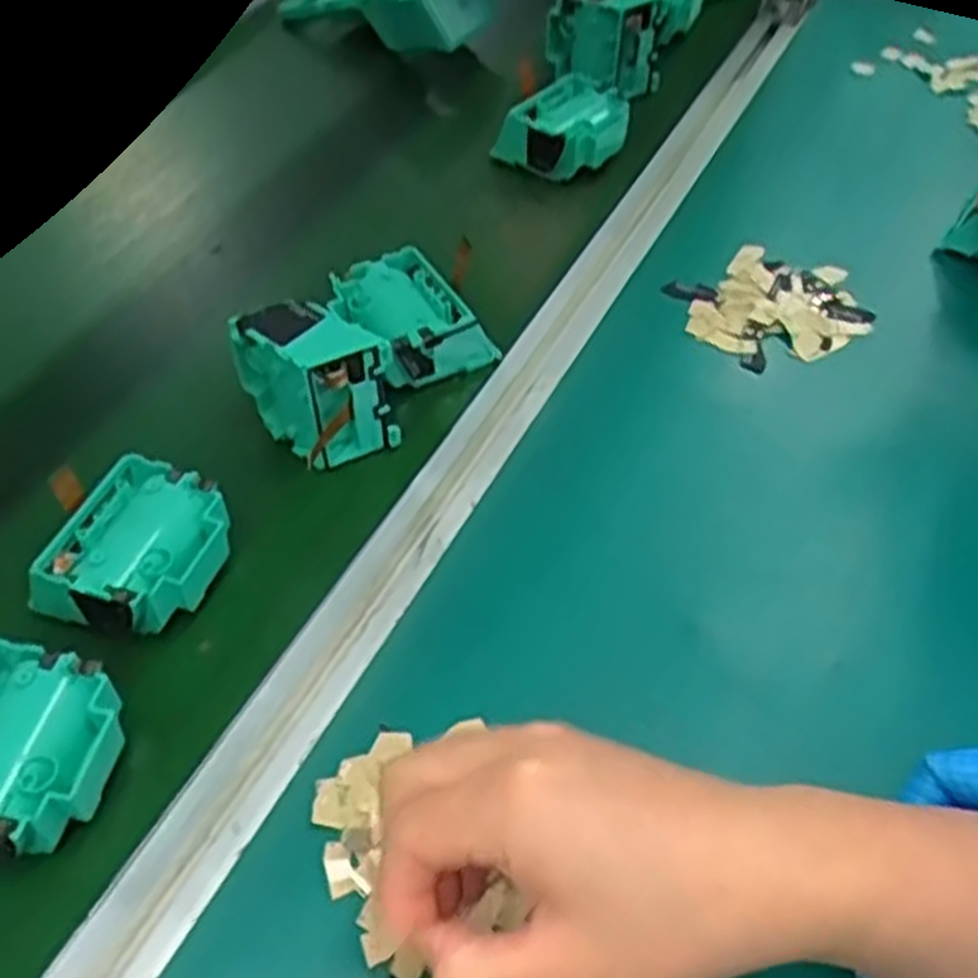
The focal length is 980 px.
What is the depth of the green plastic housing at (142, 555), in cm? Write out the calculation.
Edge pixels: (34, 560), (227, 559)
True size ≈ 8.7 cm
Size in pixels = sqrt((227 - 34)^2 + (560 - 559)^2) = 193 px
Distance from the camera = focal length * true size / size in pixels = 980 * 8.7 / 193 = 44.2 cm
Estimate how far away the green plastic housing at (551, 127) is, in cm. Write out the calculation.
Edge pixels: (512, 107), (616, 154)
True size ≈ 7.6 cm
Size in pixels = sqrt((616 - 512)^2 + (154 - 107)^2) = 114 px
Distance from the camera = focal length * true size / size in pixels = 980 * 7.6 / 114 = 65.3 cm
